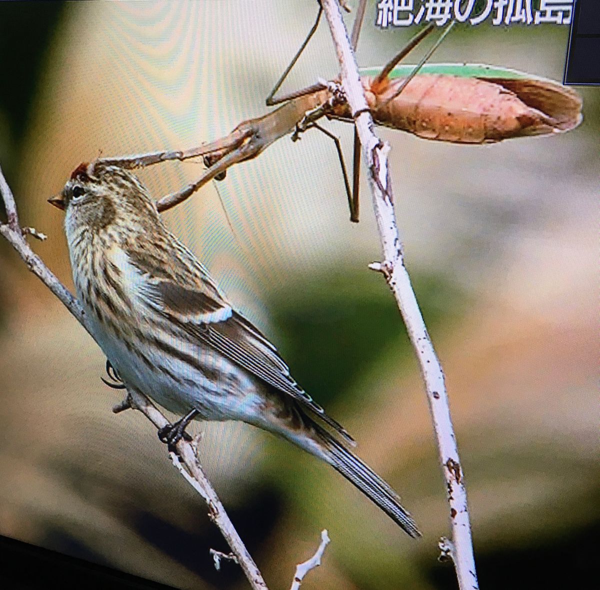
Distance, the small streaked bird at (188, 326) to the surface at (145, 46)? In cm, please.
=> 7.4 centimeters.
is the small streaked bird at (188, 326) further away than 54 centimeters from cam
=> No.
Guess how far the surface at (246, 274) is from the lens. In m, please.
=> 0.285 meters.
